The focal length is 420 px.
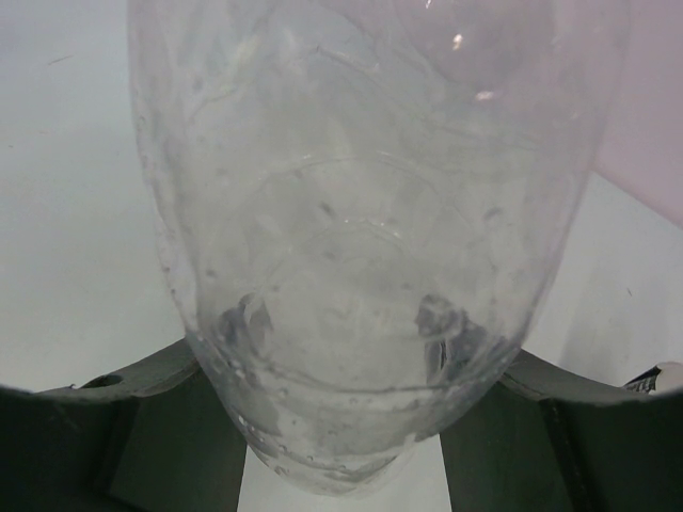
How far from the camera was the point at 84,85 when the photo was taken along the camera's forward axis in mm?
397

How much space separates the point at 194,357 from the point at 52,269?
26.5 centimetres

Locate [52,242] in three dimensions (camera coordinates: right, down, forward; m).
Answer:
(-0.217, -0.012, 0.305)

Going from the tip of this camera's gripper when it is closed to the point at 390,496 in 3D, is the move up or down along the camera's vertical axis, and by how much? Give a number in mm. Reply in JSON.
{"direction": "down", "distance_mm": 140}

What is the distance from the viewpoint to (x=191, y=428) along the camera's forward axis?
0.268 ft

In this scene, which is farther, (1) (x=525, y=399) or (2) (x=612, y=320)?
(2) (x=612, y=320)

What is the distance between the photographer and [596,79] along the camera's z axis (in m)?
0.50

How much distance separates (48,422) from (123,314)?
0.906 ft

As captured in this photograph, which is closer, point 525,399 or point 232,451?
point 525,399

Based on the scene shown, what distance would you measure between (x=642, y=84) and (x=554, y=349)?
343 mm

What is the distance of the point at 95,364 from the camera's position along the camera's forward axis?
268 millimetres

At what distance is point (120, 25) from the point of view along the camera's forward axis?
0.46 meters

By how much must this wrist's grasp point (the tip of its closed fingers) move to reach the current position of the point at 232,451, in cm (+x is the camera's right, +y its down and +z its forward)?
(-2.9, 3.4, -4.0)

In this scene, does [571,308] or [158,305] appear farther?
[571,308]

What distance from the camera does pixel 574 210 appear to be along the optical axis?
511 mm

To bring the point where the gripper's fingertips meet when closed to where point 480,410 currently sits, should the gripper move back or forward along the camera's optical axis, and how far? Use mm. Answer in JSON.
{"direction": "back", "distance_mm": 58}

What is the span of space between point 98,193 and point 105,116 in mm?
93

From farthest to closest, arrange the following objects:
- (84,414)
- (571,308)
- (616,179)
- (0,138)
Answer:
1. (616,179)
2. (571,308)
3. (0,138)
4. (84,414)

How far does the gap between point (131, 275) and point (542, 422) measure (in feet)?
1.02

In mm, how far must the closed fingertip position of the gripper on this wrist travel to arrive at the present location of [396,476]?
186

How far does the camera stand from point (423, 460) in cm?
29.1

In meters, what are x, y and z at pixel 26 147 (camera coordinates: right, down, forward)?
(-0.266, -0.092, 0.342)

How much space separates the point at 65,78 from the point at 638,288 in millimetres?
628

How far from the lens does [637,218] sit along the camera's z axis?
20.78 inches

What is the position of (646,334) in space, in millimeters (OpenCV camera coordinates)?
(304, 77, 418)

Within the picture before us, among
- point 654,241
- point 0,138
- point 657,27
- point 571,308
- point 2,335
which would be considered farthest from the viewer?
point 654,241

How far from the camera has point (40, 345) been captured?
26.6cm
